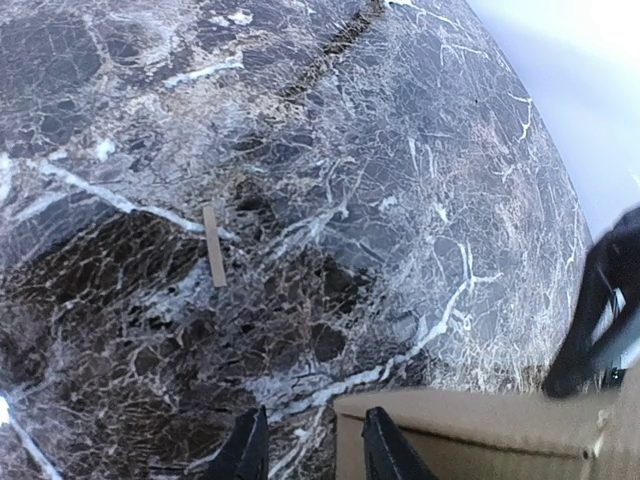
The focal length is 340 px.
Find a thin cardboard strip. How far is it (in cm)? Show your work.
Pixel: (216, 264)
Edge pixels: (206, 206), (220, 286)
Apparent size = √((220 − 206)² + (286 − 206)²) = 81 px
Physical size ≈ 3.0 cm
Distance = focal length × physical size / apparent size = 340 × 3.0 / 81 = 12.6 cm
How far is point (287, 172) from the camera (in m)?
0.149
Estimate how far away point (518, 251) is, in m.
0.251
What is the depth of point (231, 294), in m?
0.122
